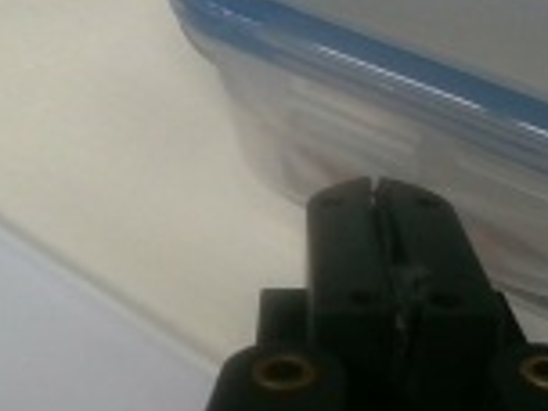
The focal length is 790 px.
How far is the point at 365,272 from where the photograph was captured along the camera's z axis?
83mm

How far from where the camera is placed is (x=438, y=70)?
0.324ft

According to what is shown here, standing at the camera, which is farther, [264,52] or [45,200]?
[45,200]

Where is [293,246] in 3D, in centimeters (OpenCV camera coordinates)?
(0.4, 0.8, 14.3)

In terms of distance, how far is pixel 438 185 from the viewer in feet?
0.327

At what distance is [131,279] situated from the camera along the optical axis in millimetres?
144

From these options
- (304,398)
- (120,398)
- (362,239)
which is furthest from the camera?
(120,398)

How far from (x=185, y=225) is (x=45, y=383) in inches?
1.55

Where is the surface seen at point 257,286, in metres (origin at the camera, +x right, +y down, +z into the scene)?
(-0.003, 0.014, 0.140)

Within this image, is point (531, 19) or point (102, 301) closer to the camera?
point (531, 19)

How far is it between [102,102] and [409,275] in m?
0.106

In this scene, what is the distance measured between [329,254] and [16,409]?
0.085 metres

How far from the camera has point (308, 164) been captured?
0.122 meters

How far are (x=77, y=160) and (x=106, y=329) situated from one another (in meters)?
0.035

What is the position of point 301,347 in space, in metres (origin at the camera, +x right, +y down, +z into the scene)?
(0.003, 0.014, 0.075)

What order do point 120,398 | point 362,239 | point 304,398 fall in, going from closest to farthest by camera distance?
point 304,398 < point 362,239 < point 120,398

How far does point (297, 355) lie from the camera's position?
7.3 cm

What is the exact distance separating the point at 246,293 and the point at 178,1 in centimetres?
5.3

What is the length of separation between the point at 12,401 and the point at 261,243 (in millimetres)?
55

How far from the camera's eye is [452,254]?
85mm

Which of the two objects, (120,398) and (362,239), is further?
(120,398)

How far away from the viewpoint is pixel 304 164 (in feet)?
0.414

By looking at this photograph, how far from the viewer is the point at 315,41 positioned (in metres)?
0.103
